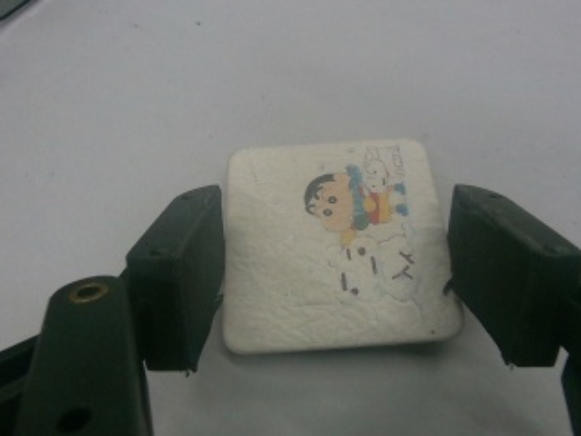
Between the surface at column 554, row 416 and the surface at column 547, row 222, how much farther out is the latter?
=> roughly 2.1 centimeters
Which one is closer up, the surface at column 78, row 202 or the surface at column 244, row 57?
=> the surface at column 78, row 202
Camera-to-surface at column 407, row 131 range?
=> roughly 12.9 centimeters
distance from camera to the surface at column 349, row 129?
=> roughly 13.1 centimeters
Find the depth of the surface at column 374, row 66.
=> roughly 14.2 centimeters
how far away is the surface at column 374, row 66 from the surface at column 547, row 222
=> roughly 7.8 centimeters
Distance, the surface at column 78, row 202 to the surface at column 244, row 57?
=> roughly 7.6 centimeters
